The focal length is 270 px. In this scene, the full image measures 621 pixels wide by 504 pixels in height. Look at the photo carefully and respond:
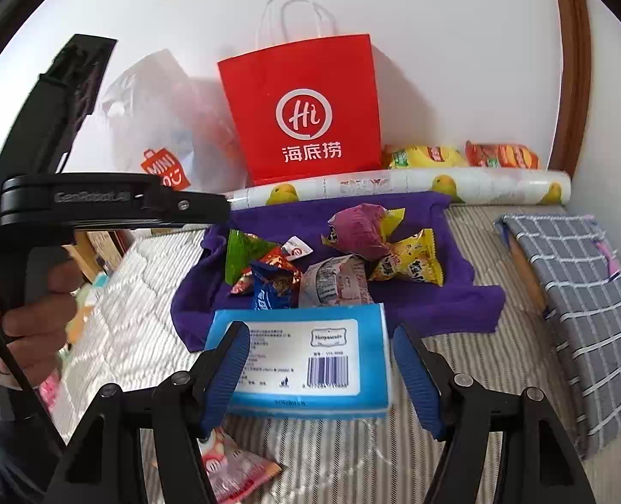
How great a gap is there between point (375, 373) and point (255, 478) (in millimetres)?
133

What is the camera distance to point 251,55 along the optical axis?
0.971ft

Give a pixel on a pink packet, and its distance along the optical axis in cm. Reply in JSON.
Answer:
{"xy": [234, 469], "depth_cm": 14.7}

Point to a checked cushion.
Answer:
(586, 292)

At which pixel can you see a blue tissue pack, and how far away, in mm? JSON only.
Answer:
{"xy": [312, 352], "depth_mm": 190}

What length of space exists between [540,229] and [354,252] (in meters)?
0.277

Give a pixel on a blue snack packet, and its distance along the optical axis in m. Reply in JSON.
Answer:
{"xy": [271, 292], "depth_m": 0.279}

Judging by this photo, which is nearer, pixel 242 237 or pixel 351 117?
pixel 242 237

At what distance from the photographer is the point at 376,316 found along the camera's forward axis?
20.4cm

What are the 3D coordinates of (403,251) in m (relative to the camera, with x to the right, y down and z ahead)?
(0.098, -0.001, 0.269)

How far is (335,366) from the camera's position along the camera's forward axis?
0.178m

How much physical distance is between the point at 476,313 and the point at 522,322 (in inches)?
3.12

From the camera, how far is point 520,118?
14.94 inches

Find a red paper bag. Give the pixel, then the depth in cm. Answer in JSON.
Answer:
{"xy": [307, 107], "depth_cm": 34.9}

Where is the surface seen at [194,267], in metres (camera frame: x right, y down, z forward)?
(-0.151, 0.020, 0.320)

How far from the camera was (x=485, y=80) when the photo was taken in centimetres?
35.0

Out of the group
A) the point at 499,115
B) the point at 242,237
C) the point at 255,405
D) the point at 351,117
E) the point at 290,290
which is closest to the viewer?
the point at 255,405

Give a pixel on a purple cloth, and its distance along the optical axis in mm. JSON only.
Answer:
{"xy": [445, 305], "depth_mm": 223}

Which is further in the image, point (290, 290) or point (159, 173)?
point (159, 173)

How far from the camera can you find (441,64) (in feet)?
1.156

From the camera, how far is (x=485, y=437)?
0.045 m

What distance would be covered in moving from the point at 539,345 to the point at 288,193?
39.1 cm

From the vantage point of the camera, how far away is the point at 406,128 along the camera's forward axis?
456 mm
